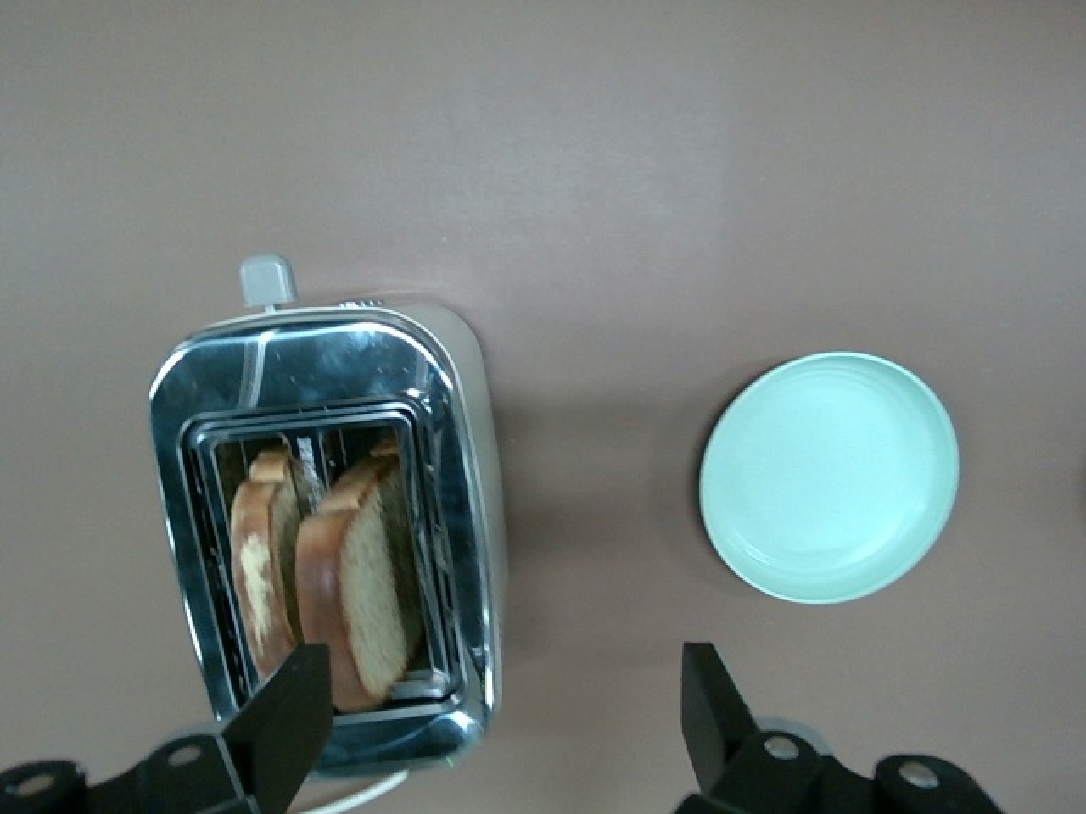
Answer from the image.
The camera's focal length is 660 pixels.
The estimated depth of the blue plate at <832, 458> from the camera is 0.509 m.
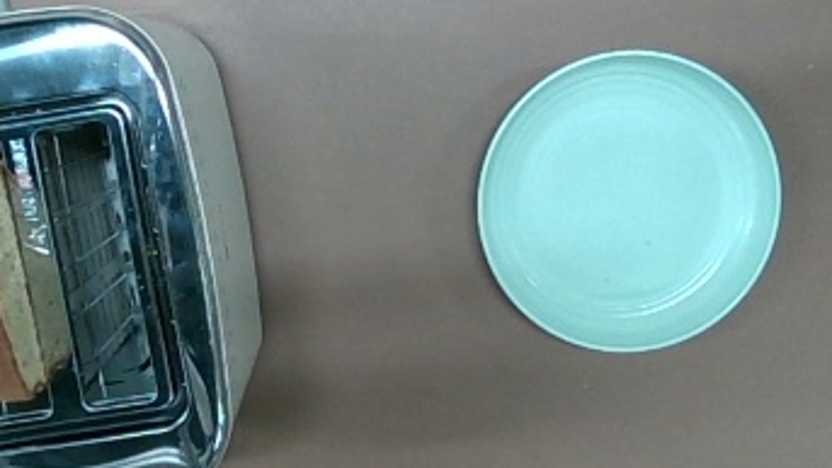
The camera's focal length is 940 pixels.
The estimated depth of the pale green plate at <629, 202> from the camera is 0.625 m.
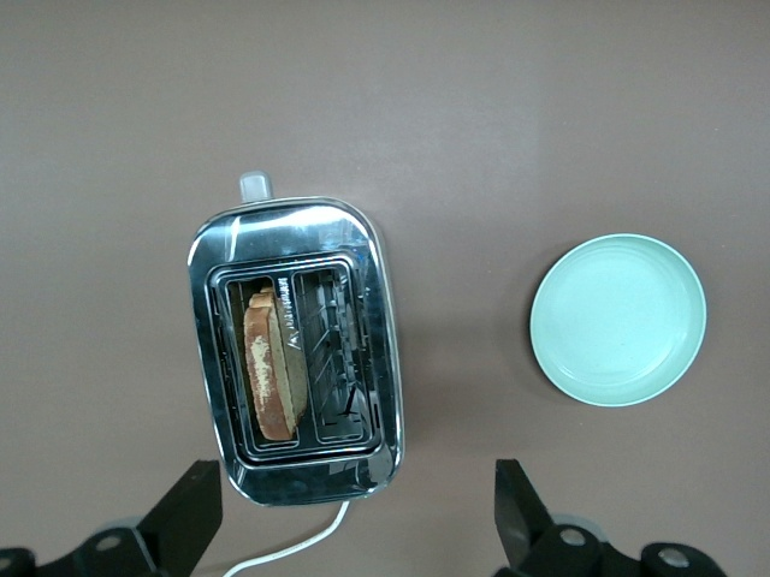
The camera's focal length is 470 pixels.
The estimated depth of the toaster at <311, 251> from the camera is 0.350 m.
